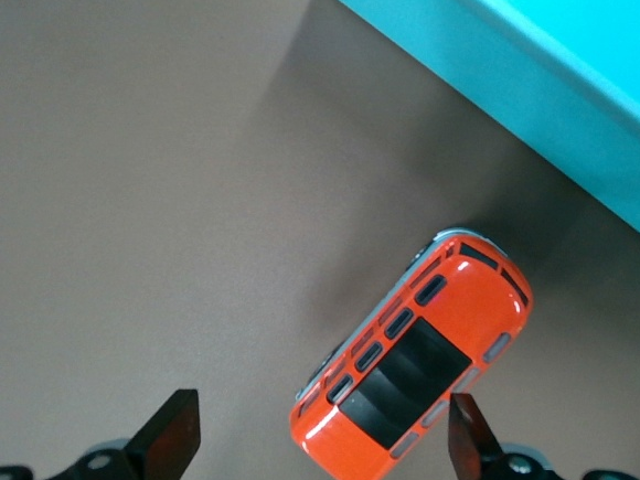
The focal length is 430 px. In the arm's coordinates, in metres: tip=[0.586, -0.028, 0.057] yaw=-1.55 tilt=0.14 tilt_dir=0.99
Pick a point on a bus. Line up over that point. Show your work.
Bus: pixel (414, 361)
Going straight down, the gripper lands at: (332, 391)
Gap right in the picture ~ 0.033 m
Gap up in the picture ~ 0.014 m
Picture right, in the arm's axes = (cos(yaw), sin(yaw)) = (cos(-1.55), sin(-1.55)) = (0.021, -1.000)
Picture up, in the arm's axes = (-sin(yaw), cos(yaw)) = (1.000, 0.021)
Move = gap right * picture right + gap up * picture up = 0.033 * (0.021, -1.000) + 0.014 * (1.000, 0.021) = (0.015, -0.033) m
Goal = tip + move = (0.586, -0.028) + (0.015, -0.033) = (0.601, -0.061) m
Length of the move = sqrt(0.015**2 + (-0.033)**2) = 0.036 m
Already lined up (within 0.02 m)? 0.036 >= 0.02, so no
